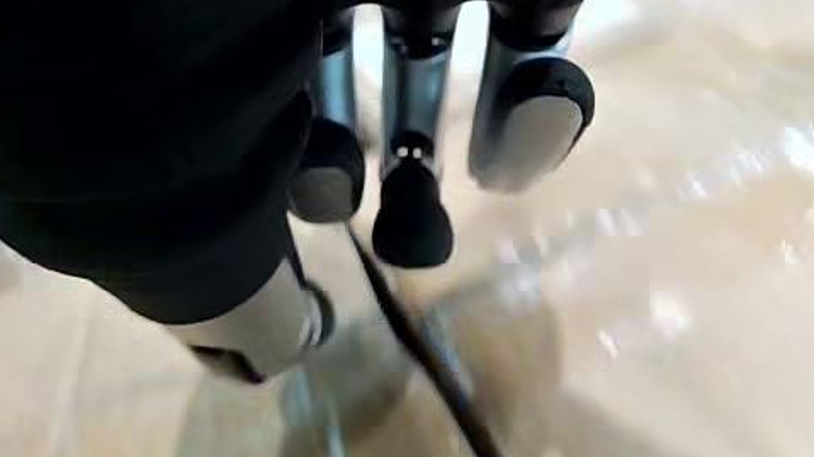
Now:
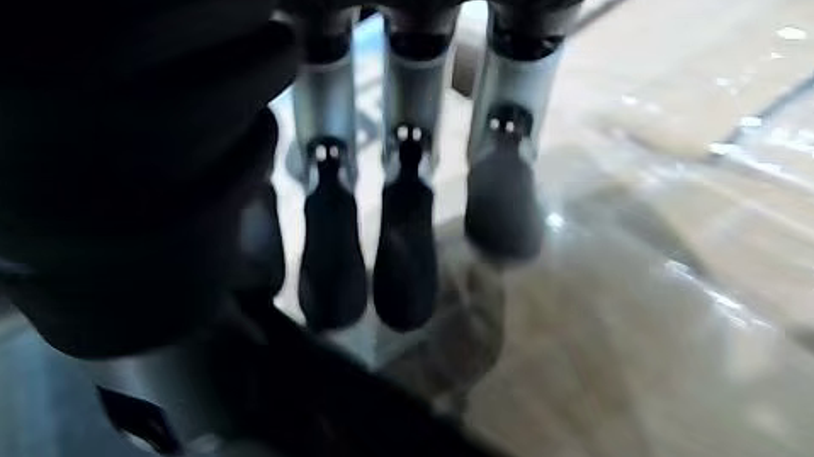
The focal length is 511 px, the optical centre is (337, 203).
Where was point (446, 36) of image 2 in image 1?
on the gripper
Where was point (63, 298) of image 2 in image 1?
on the gripper
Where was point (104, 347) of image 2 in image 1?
on the gripper
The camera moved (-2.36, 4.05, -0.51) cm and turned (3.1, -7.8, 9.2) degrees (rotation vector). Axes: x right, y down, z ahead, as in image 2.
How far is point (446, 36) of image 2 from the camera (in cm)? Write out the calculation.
Same point in image 1: it moves with the camera, so can't triangulate
Depth: about 11.7 cm
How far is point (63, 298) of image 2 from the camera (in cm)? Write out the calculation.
Same point in image 1: it moves with the camera, so can't triangulate
Depth: about 6.7 cm
